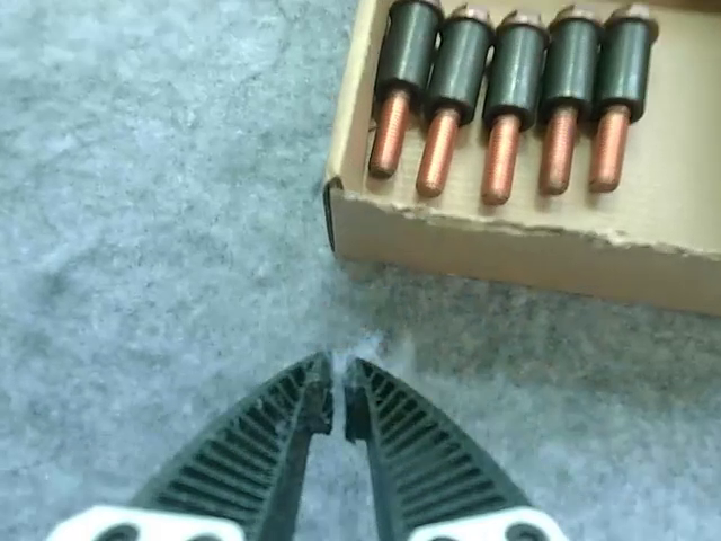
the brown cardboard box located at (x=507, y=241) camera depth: 12.8 cm.
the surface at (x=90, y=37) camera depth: 19.1 cm.
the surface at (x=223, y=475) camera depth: 8.7 cm.
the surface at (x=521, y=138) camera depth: 18.5 cm.
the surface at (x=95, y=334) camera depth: 15.4 cm.
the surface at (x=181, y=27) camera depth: 19.5 cm.
